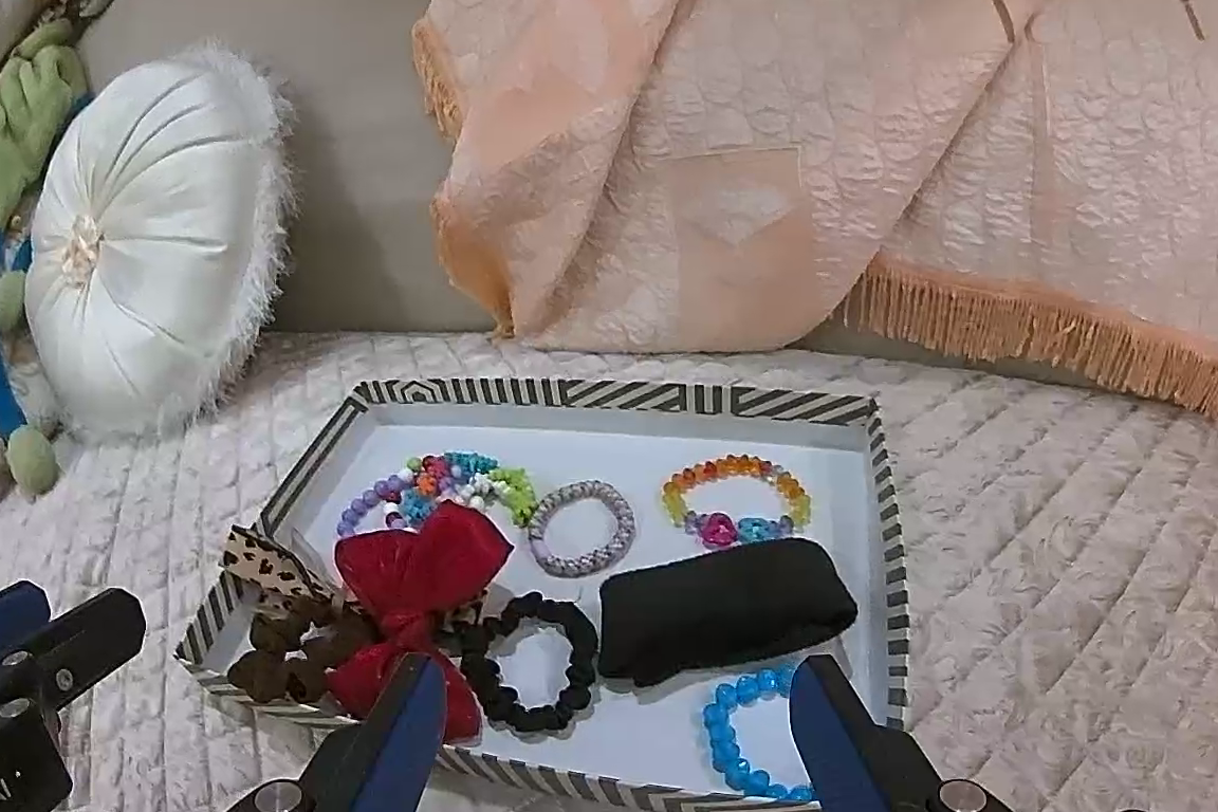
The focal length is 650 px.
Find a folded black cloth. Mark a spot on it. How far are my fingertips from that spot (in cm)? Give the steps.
Where the fingertips would meet: pixel (613, 680), depth ≈ 12.9 cm
Folded black cloth: pixel (725, 608), depth ≈ 26.2 cm
Forward = object depth - fingertip depth = 26.2 - 12.9 = 13.3 cm
Right of the fingertips ≈ 4.7 cm
Down from the fingertips ≈ 0.7 cm
Straight-line distance = √(forward² + right² + down²) = √(13.3² + 4.7² + 0.7²) = 14.1 cm
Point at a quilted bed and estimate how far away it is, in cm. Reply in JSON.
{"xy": [1080, 597], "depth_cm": 26.7}
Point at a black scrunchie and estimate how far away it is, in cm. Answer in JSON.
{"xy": [535, 666], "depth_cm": 28.7}
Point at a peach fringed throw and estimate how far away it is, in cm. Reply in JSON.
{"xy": [815, 122], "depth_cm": 33.3}
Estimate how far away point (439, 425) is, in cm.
42.3
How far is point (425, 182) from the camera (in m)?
0.482
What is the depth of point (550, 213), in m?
0.421
